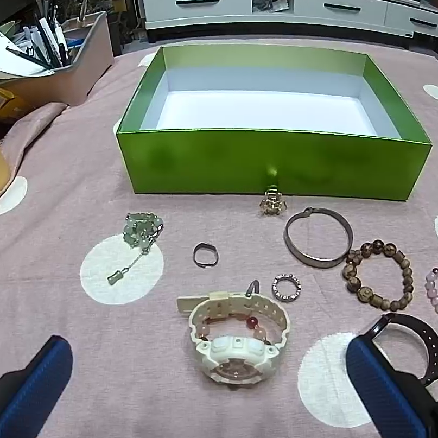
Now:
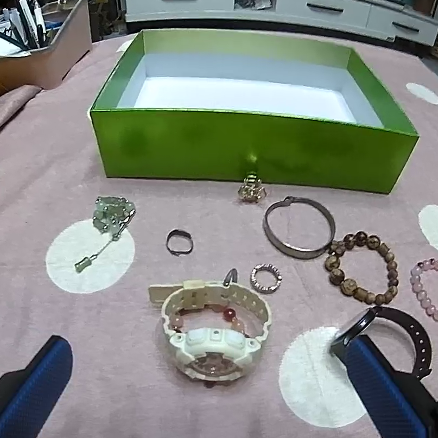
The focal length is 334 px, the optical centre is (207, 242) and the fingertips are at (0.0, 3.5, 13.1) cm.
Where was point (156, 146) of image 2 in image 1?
[180, 163]
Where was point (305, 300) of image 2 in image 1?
[323, 308]
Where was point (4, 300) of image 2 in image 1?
[42, 311]
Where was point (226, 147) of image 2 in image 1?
[248, 162]
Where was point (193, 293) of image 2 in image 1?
[218, 304]
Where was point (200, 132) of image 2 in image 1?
[222, 149]
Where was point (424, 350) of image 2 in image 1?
[436, 354]
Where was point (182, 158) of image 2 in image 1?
[206, 174]
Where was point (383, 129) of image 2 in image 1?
[397, 140]
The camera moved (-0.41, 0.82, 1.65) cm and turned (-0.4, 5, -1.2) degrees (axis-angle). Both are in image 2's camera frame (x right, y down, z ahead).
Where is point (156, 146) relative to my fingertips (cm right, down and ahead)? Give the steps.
Same point in image 1: (180, 163)
Lens distortion: too large to triangulate
Depth by eye ≈ 26.4 cm
Right of the camera ≈ -4.3 cm
Down from the camera ≈ -7.8 cm
From the fingertips = (right, down, depth) − fingertips = (-4.3, -7.8, 26.4) − (0.0, 3.5, 13.1) = (-4.3, -11.3, 13.3) cm
Between the fingers? no
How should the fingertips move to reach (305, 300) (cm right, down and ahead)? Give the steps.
Same point in image 1: (323, 308)
Lens distortion: too large to triangulate
Depth by eye ≈ 22.7 cm
Right of the camera ≈ 6.9 cm
Down from the camera ≈ 4.2 cm
From the fingertips = (right, down, depth) − fingertips = (6.9, 4.2, 22.7) − (0.0, 3.5, 13.1) = (6.9, 0.7, 9.6) cm
Between the fingers? no
